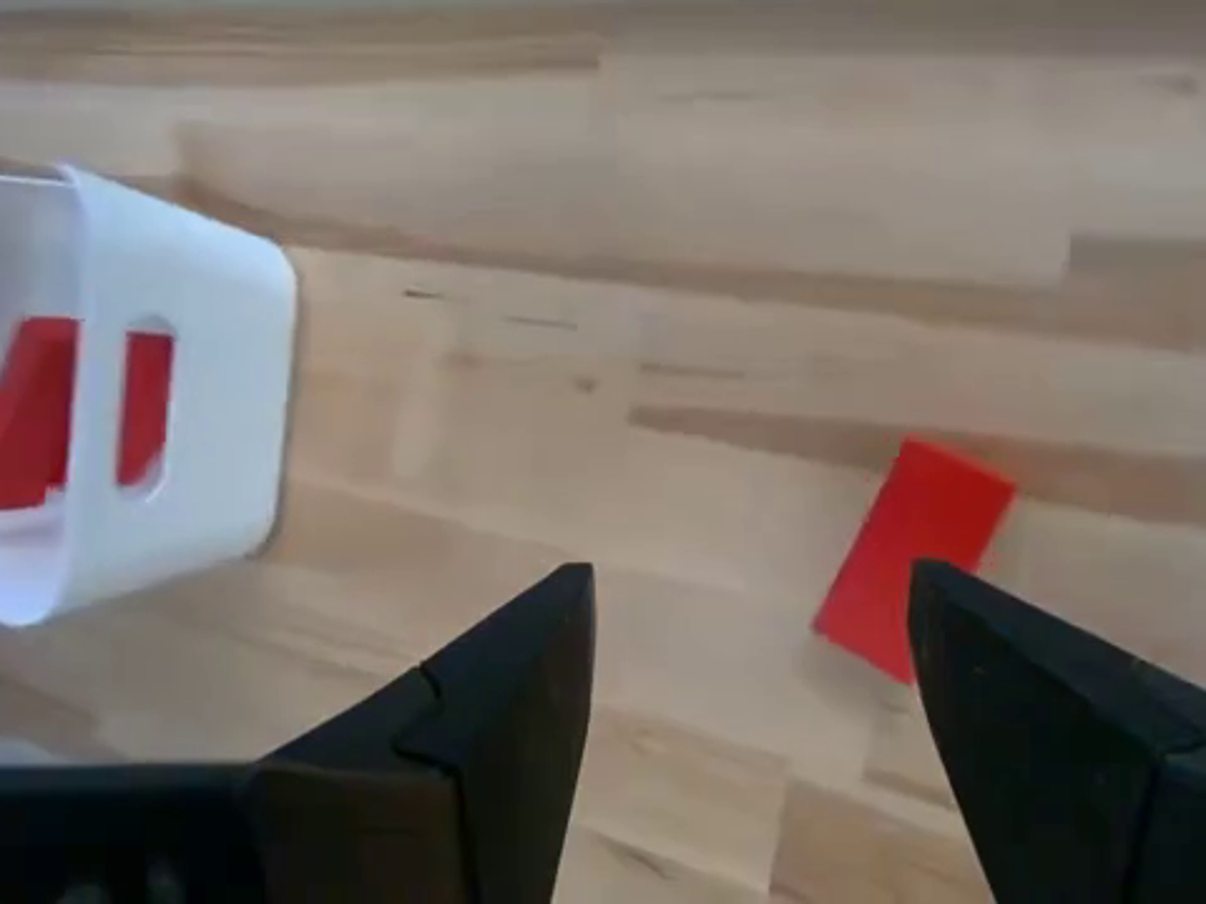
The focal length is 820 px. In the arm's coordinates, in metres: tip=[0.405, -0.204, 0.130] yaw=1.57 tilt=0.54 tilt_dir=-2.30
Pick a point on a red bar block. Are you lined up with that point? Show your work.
Red bar block: at (945, 498)
Going straight down, the gripper lands at: (906, 521)
Gap right in the image: about 0.010 m
Gap up in the image: about 0.006 m
Image right, in the arm's axes = (cos(yaw), sin(yaw)) = (cos(1.57), sin(1.57)) = (0.001, 1.000)
Image up, in the arm's axes = (-sin(yaw), cos(yaw)) = (-1.000, 0.001)
Move = gap right * image right + gap up * image up = 0.010 * (0.001, 1.000) + 0.006 * (-1.000, 0.001) = (-0.006, 0.010) m
Goal = tip + move = (0.405, -0.204) + (-0.006, 0.010) = (0.399, -0.194) m
Length of the move = sqrt((-0.006)^2 + 0.010^2) = 0.012 m
Lined up (within 0.02 m)? 0.012 < 0.02, so yes
